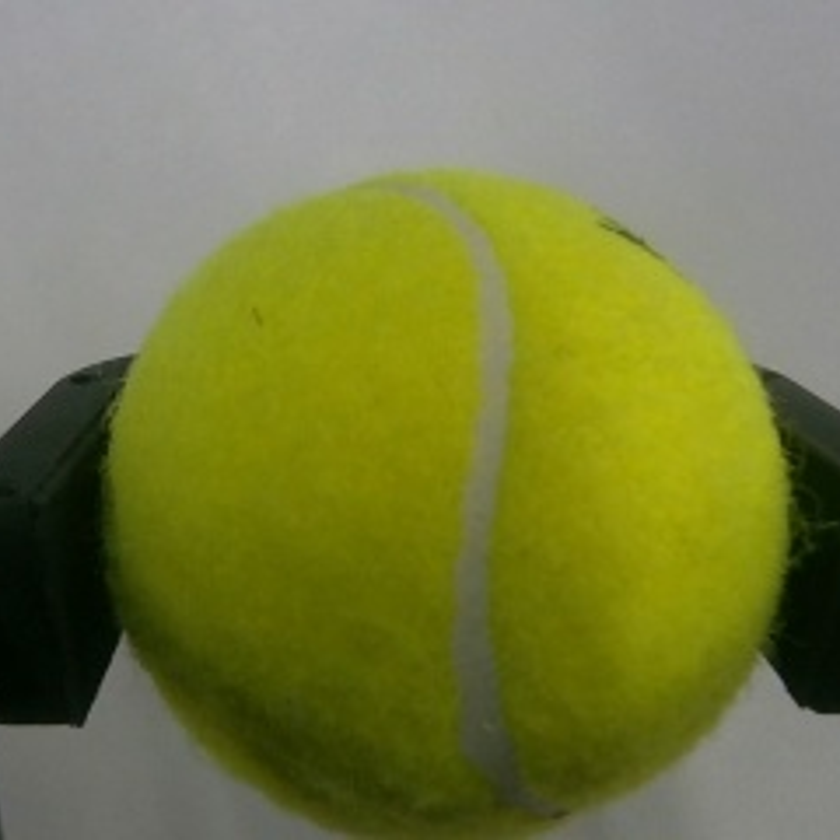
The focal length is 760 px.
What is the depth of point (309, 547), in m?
0.061
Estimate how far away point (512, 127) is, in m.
0.157
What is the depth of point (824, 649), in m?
0.078
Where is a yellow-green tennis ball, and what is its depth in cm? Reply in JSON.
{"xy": [449, 484], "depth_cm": 5.9}
